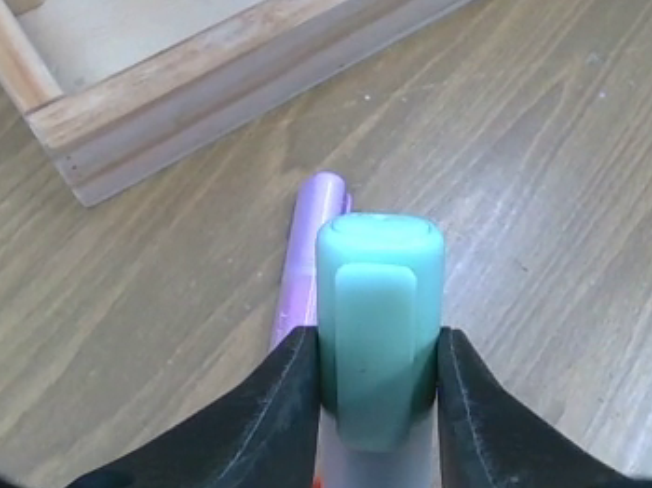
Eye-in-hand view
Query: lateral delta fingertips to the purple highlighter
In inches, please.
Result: left by 1.1 inches
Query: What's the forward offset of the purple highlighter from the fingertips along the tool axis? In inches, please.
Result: 4.8 inches
